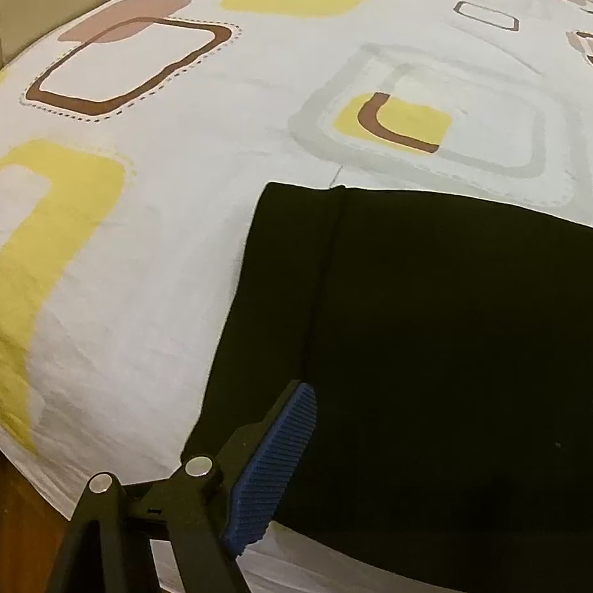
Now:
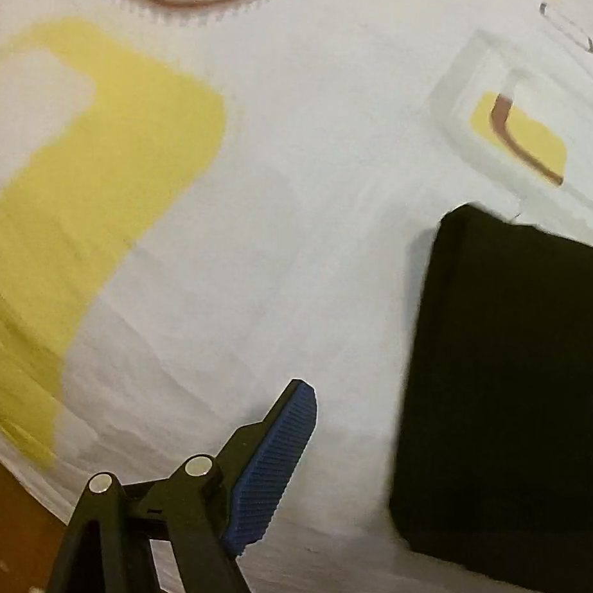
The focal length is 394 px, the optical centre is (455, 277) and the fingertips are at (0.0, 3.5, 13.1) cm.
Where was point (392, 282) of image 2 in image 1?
[226, 262]
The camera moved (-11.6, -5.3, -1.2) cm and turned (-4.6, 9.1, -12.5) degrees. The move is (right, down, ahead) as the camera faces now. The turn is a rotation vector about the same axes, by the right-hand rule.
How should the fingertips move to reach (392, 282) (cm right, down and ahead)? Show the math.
Same point in image 1: (226, 262)
Lens distortion: too large to triangulate
Depth ≈ 17.5 cm
Right of the camera = (x - centre x) · depth / focal length = (392 - 455) · 17.5 / 394 = -2.8 cm
Down from the camera = (y - centre y) · depth / focal length = (282 - 277) · 17.5 / 394 = 0.2 cm
From the fingertips = (right, down, depth) - fingertips = (-2.8, 0.2, 17.5) - (0.0, 3.5, 13.1) = (-2.8, -3.3, 4.4) cm
Between the fingers? no
